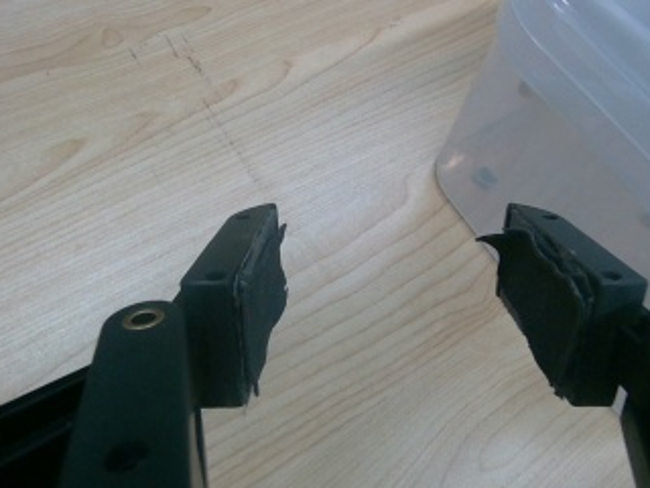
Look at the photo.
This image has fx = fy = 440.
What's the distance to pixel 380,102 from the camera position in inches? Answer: 10 inches
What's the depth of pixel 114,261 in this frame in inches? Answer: 8 inches
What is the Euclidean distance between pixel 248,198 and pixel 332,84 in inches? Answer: 3 inches
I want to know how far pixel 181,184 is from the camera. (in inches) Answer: 9 inches
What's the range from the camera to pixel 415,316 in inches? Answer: 8 inches
